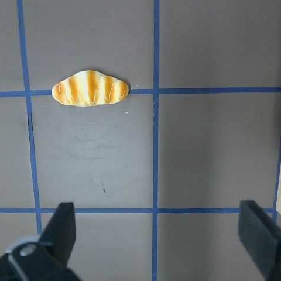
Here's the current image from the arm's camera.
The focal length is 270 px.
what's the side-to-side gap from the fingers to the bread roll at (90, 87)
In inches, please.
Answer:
Left by 3.9 inches.
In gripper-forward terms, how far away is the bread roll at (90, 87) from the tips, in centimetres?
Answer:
33.1 centimetres.
